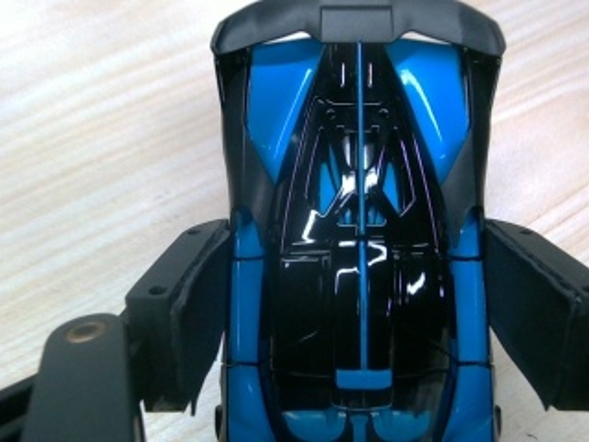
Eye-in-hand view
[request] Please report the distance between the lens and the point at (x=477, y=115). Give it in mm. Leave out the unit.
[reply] 84
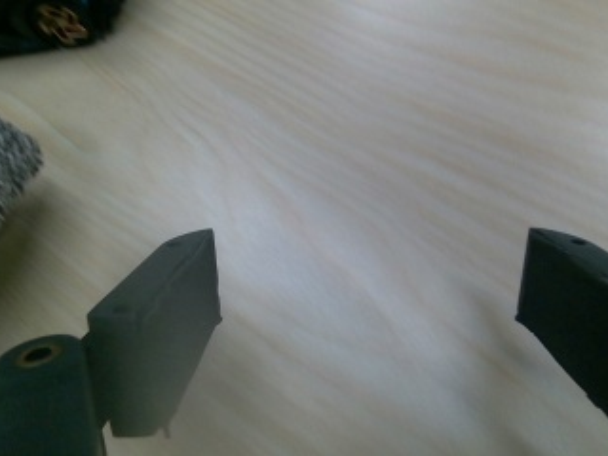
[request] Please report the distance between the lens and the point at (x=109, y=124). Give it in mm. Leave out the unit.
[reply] 158
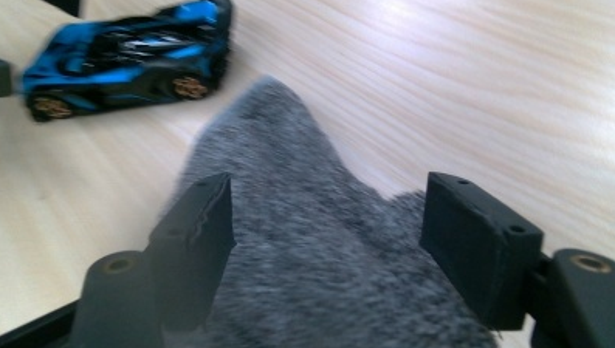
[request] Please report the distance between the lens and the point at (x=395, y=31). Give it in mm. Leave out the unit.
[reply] 220
